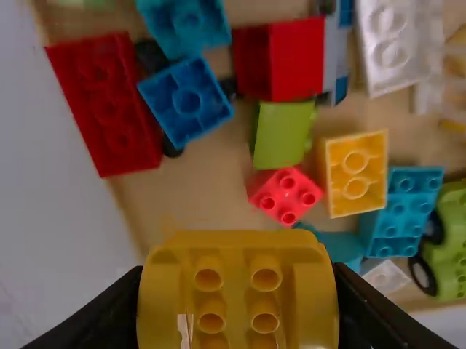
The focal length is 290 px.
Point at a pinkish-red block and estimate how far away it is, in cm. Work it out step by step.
Location: (285, 195)
Edge pixels: (263, 211), (302, 172)
Size in pixels = √((302 − 263)² + (211 − 172)²) = 55 px
Physical size ≈ 3.1 cm
Depth = focal length × physical size / size in pixels = 290 × 3.1 / 55 = 16.3 cm
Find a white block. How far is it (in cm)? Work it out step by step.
Location: (389, 43)
Edge pixels: (360, 49), (442, 45)
Size in pixels = √((442 − 360)² + (49 − 45)²) = 82 px
Physical size ≈ 4.0 cm
Depth = focal length × physical size / size in pixels = 290 × 4.0 / 82 = 14.1 cm
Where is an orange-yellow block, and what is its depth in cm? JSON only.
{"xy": [354, 174], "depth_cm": 16.0}
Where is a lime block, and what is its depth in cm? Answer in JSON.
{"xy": [280, 139], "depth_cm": 14.0}
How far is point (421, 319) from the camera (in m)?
0.248
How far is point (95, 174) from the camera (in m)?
0.172
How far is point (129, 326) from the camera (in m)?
0.077
